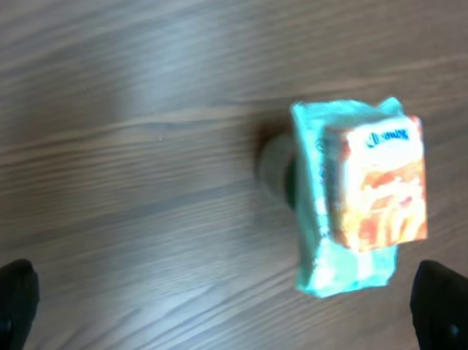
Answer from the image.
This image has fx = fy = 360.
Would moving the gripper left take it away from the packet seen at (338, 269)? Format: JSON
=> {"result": true}
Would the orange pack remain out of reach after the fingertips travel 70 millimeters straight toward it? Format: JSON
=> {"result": true}
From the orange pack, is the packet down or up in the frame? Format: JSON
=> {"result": "down"}
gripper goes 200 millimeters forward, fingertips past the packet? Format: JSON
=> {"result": true}
